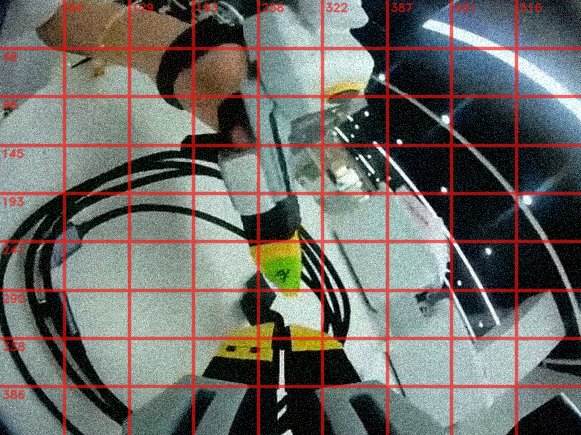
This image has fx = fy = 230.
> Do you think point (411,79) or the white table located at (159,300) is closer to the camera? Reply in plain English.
Weighing point (411,79) against the white table located at (159,300) for camera distance, the nearer is the white table located at (159,300).
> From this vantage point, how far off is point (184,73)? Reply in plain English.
The camera is separated from point (184,73) by 10.7 cm.
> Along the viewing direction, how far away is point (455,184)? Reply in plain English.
In this image, the depth of point (455,184) is roughly 336.3 cm.
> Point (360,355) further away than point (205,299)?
Yes
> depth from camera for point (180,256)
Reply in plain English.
Seen from the camera, point (180,256) lies at a depth of 15.3 cm.
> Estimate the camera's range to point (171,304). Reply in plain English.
In this image, the depth of point (171,304) is roughly 12.1 cm.
